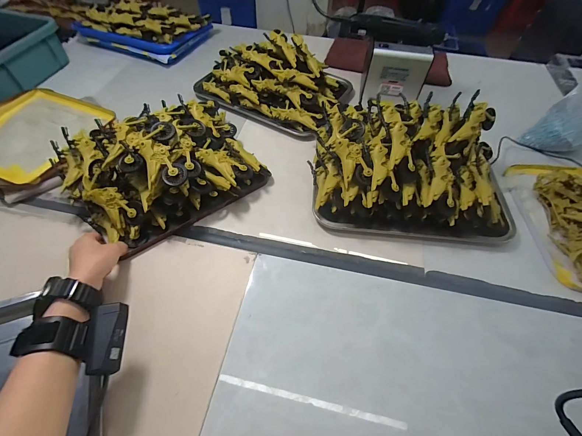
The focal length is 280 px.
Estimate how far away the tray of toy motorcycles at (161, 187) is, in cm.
49.6
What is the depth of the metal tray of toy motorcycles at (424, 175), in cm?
49.3
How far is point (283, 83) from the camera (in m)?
0.62
